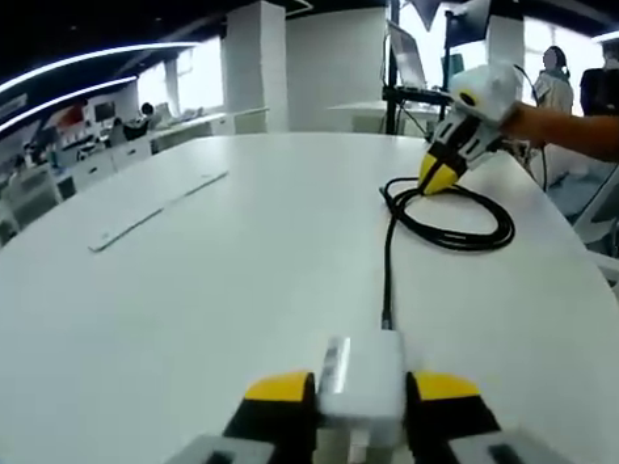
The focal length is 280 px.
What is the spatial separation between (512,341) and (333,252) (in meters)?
0.162

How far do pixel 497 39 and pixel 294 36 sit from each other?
382.8 centimetres

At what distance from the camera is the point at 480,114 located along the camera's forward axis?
0.268 meters

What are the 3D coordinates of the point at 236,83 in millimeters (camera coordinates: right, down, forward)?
(-1330, -2513, 4127)

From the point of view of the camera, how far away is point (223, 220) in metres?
0.326

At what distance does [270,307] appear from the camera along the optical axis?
0.189 m

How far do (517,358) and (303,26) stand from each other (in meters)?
5.913

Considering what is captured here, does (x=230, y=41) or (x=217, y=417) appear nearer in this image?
(x=217, y=417)

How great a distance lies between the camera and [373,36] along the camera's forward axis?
3973mm

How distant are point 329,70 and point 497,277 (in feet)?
17.608

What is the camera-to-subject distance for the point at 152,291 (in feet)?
0.703

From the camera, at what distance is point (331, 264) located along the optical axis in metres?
0.228

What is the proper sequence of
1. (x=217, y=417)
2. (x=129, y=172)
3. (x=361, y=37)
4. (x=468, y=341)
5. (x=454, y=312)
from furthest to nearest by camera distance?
(x=361, y=37), (x=129, y=172), (x=454, y=312), (x=468, y=341), (x=217, y=417)

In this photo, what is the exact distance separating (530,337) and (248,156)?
0.639 metres

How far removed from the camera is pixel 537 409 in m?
0.084

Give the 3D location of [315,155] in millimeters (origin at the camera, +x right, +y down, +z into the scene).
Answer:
(10, -165, 582)

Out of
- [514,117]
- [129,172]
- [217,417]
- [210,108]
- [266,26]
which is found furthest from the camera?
[210,108]

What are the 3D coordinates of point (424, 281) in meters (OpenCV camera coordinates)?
(0.087, 0.037, 0.195)

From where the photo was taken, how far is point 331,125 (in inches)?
199.05

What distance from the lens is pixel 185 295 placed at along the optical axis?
0.207 m

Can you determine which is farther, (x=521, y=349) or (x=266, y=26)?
(x=266, y=26)

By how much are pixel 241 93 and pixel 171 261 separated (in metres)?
4.695

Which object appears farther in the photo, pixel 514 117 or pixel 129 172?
pixel 129 172
